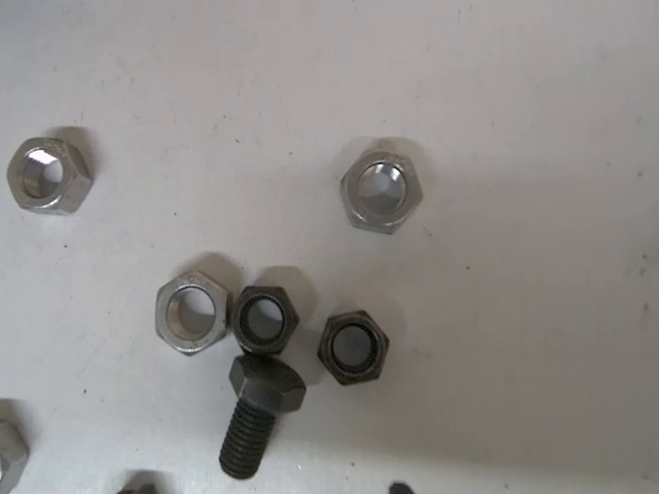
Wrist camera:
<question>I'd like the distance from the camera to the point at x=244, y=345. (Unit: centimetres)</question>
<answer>It's roughly 14.6cm from the lens.</answer>
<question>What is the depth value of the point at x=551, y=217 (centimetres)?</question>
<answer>Depth: 16.9cm.</answer>
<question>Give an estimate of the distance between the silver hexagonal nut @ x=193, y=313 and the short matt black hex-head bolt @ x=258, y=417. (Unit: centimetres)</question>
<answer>Straight line: 4.1cm.</answer>
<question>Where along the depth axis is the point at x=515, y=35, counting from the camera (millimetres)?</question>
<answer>It's roughly 177mm from the lens.</answer>
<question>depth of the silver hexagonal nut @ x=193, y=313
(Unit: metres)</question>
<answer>About 0.156m.</answer>
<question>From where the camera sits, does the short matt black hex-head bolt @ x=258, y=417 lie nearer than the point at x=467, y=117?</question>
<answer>yes</answer>
